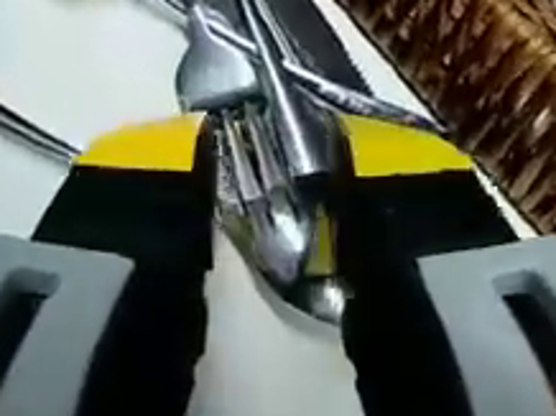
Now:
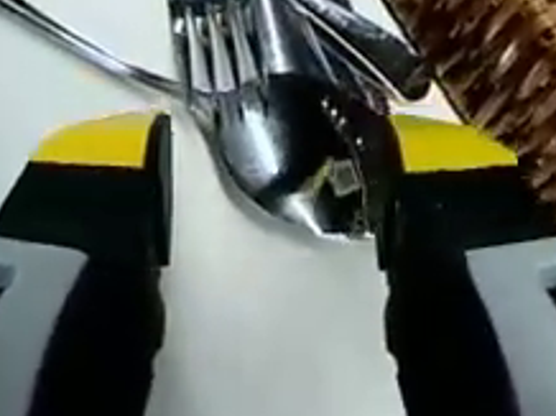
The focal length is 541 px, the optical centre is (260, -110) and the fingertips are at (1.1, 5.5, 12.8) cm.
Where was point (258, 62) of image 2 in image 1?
[283, 166]
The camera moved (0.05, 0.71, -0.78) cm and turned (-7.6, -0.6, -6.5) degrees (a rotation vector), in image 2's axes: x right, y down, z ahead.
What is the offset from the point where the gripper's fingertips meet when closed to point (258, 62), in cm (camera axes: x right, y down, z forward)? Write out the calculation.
In image 1: (283, 166)
Lens distortion: too large to triangulate
Depth ≈ 15.5 cm
Right of the camera ≈ -0.1 cm
Down from the camera ≈ 5.1 cm
Offset = (right, down, depth) - fingertips = (-0.1, 5.1, 15.5) - (1.1, 5.5, 12.8) = (-1.2, -0.4, 2.7) cm
Is that point where the fingertips would close? no
